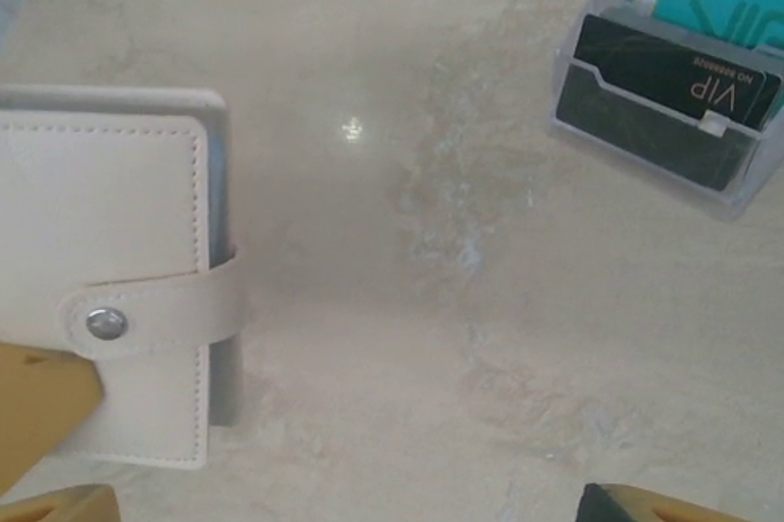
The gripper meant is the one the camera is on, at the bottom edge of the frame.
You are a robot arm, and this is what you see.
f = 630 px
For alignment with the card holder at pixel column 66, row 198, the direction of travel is left.
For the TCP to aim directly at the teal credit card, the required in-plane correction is 0.167m right and 0.061m up.
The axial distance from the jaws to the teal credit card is 0.228m.
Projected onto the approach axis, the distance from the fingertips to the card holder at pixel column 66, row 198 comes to 0.074m.
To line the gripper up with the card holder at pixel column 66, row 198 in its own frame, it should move 0.068m left and 0.024m up.
